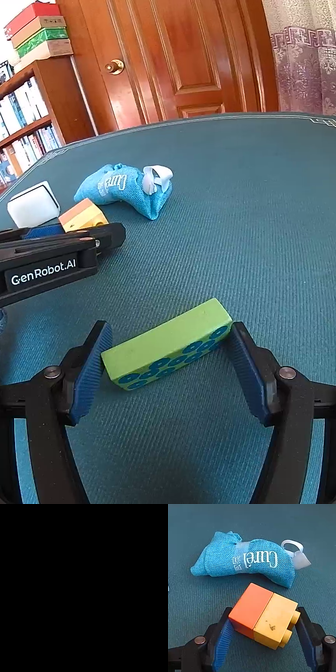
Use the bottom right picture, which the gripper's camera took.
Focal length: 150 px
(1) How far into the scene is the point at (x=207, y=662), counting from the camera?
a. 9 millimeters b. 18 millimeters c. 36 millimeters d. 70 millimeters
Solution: d
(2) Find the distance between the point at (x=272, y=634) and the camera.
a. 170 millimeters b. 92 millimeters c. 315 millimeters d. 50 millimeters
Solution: b
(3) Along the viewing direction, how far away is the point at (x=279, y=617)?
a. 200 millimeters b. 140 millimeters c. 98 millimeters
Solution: c
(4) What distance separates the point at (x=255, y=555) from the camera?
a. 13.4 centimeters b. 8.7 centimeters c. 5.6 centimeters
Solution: a
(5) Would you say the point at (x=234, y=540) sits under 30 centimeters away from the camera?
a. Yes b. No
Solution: a
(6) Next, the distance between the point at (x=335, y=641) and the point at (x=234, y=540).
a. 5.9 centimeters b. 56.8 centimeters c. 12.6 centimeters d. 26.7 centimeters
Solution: c
